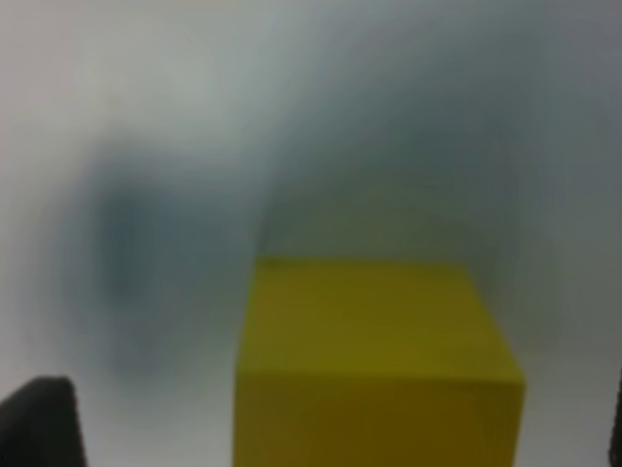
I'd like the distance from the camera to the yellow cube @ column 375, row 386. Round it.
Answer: Close to 10cm.
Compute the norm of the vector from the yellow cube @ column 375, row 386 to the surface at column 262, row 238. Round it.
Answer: About 4cm, straight-line.
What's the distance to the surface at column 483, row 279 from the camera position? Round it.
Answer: I'd say 13cm.
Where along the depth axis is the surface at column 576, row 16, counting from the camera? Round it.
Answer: The surface at column 576, row 16 sits about 12cm away.
